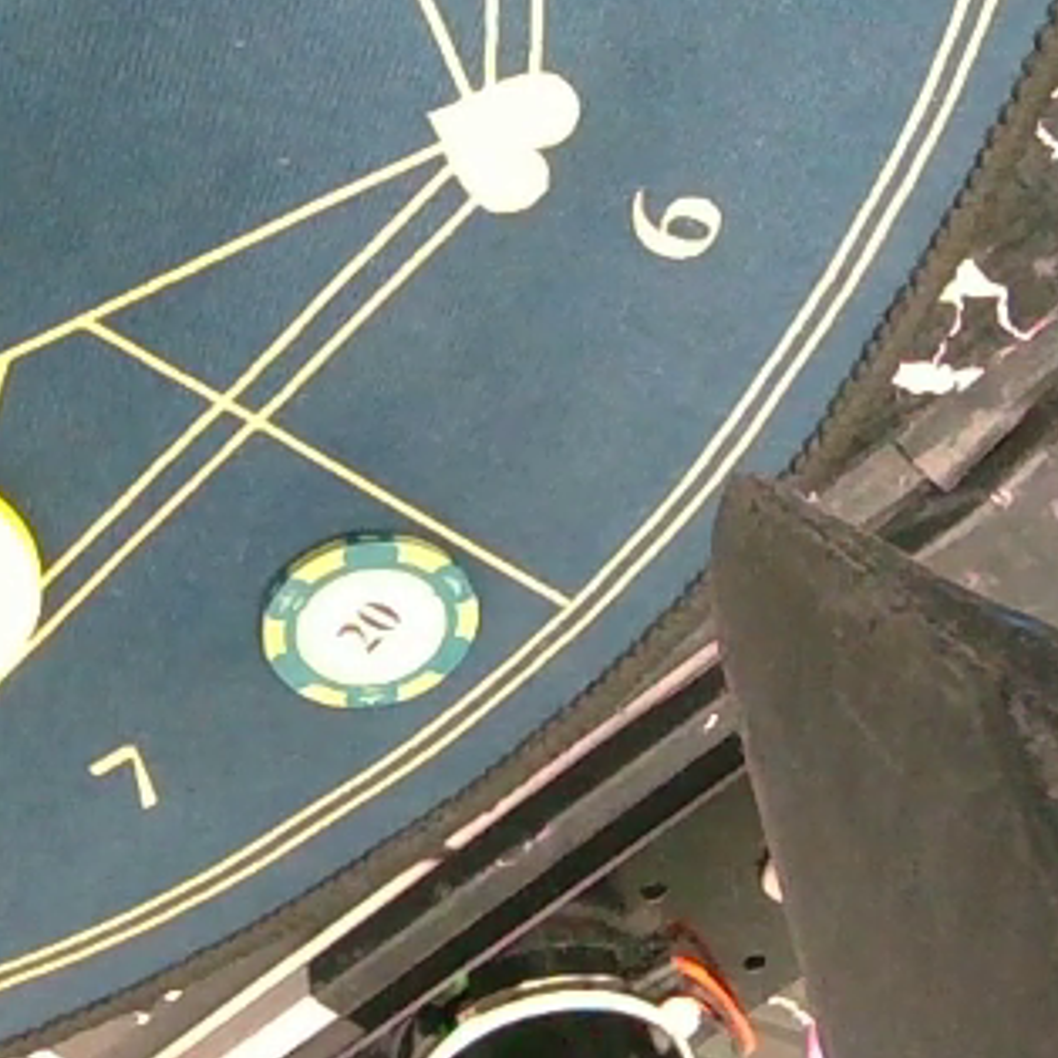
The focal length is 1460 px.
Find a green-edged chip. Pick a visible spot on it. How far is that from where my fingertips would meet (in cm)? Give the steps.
Where the fingertips would meet: at (310, 497), depth: about 14.9 cm
Green-edged chip: at (375, 604), depth: about 26.9 cm
Forward = object depth - fingertip depth = 26.9 - 14.9 = 12.0 cm
Right of the fingertips: about 1.0 cm
Down from the fingertips: about 3.4 cm
Distance = sqrt(forward^2 + right^2 + down^2) = sqrt(12.0^2 + 1.0^2 + 3.4^2) = 12.5 cm
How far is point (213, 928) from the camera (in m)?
0.31
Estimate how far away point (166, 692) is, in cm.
27.7
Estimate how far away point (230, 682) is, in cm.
27.8
